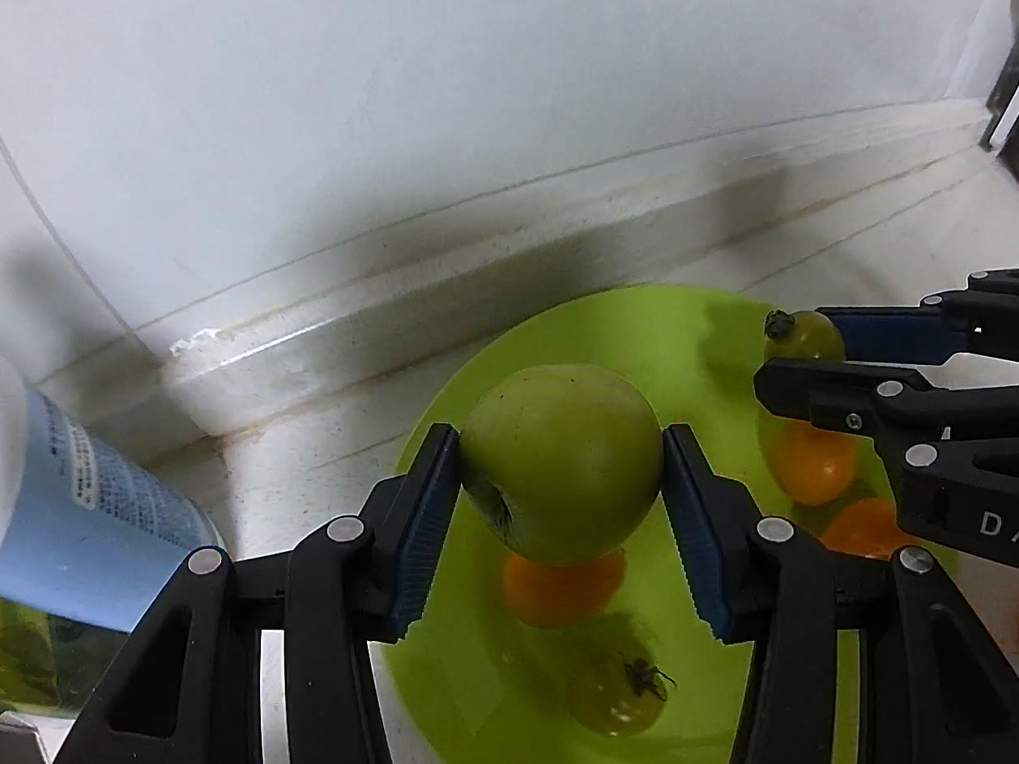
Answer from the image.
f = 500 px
If the camera's view of one object were obstructed by the other after lining them up, which would be getting obstructed, the yellow-green fruit at pixel [562, 451] or the green tomato at pixel [805, 333]?
=> The green tomato.
In the camera's view, should the gripper head right or left to get from the green tomato at pixel [805, 333] to the yellow-green fruit at pixel [562, 451]?
=> Left.
Sweeping a ruler's edge top-to-bottom across the picture, which object does it meet first, the yellow-green fruit at pixel [562, 451] or the green tomato at pixel [805, 333]?
=> The green tomato.
Which direction, left or right as seen by the camera, moves the yellow-green fruit at pixel [562, 451] horizontally farther from the green tomato at pixel [805, 333]?
=> Left.
